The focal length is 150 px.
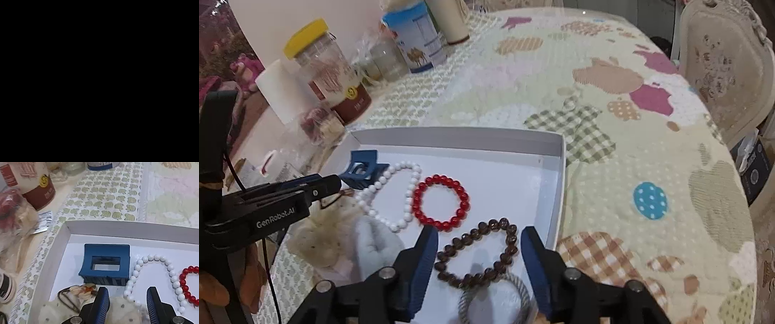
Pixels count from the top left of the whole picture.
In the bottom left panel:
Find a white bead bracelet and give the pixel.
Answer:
[169, 268]

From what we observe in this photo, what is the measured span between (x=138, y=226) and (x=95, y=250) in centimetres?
7.4

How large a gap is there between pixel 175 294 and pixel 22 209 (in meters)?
0.293

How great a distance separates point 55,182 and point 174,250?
1.203 feet

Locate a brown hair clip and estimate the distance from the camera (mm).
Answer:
[76, 297], 170 mm

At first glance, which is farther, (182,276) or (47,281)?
(47,281)

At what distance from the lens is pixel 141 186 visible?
32.8 centimetres

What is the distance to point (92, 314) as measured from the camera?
9.0 cm

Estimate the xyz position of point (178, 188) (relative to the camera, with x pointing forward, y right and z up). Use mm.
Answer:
(312, 180, 134)

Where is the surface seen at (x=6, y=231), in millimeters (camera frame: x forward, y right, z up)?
(251, -178, 23)

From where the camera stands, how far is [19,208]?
258mm

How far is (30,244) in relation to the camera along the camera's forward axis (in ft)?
0.932

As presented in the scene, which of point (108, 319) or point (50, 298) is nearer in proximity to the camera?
point (108, 319)

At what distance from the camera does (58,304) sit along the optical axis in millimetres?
169

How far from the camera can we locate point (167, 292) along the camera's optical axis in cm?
18.1

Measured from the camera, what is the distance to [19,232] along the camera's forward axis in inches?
10.25

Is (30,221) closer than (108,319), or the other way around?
(108,319)

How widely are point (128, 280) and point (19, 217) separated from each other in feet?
0.729

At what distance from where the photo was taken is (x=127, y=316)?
156mm
